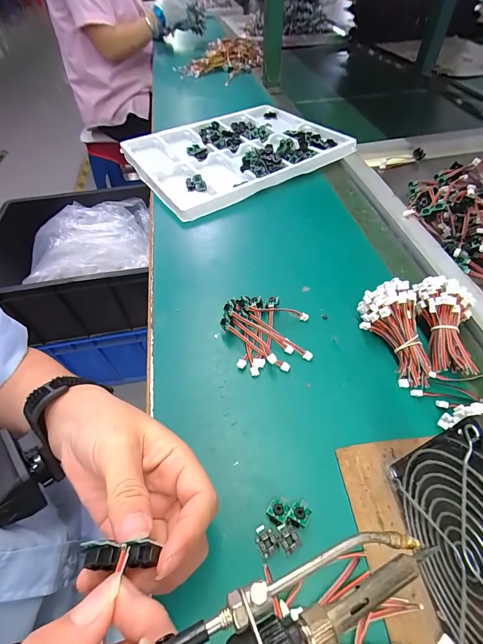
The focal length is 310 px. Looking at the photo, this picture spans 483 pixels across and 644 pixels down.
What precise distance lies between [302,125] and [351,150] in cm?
13.6

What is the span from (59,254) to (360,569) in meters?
0.902

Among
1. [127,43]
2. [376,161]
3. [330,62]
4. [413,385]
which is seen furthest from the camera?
[330,62]

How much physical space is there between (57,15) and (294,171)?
40.49 inches

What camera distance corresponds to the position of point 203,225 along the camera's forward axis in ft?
1.582

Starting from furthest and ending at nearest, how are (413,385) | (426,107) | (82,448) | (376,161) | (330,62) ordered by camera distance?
(330,62) > (426,107) > (376,161) > (413,385) > (82,448)

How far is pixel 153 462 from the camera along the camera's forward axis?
178 millimetres

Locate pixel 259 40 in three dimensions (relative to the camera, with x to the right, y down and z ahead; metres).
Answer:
(0.070, -1.124, 1.221)

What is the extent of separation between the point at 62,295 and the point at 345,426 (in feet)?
2.458

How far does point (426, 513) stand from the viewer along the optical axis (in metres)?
0.200

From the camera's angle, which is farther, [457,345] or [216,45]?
[216,45]

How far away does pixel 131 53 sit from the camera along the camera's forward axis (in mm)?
1085

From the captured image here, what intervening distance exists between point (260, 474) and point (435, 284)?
0.255m

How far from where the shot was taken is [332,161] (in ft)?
1.838

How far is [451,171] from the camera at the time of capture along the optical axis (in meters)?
0.501

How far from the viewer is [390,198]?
48.7 centimetres

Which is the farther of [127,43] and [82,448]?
[127,43]

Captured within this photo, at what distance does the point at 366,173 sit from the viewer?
56.9 centimetres

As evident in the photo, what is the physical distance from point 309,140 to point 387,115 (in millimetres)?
690

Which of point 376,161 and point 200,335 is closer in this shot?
point 200,335

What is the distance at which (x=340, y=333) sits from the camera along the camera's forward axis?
34.1cm

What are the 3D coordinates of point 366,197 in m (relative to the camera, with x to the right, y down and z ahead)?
(0.205, -0.205, 0.505)

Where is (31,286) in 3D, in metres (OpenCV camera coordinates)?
(-0.489, -0.082, 0.714)
